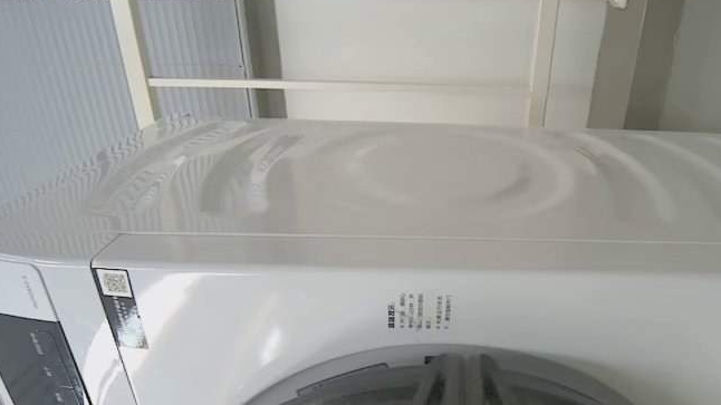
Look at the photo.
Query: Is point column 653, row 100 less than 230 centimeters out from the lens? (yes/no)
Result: Yes.
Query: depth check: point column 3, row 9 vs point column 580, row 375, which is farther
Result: Point column 3, row 9.
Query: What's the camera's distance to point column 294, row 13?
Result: 115.9 centimeters.
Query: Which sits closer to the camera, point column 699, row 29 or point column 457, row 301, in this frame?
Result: Point column 457, row 301.
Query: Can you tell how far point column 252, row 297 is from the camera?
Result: 38.6 centimeters.
